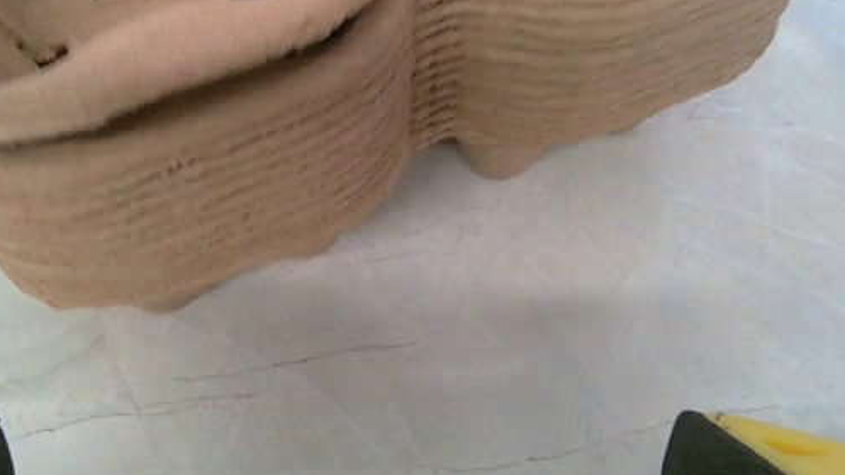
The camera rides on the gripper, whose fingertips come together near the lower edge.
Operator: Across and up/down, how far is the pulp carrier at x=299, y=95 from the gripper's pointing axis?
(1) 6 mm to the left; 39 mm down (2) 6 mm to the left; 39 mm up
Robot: (2)
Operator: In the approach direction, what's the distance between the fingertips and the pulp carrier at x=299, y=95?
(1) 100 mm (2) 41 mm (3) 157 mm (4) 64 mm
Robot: (2)
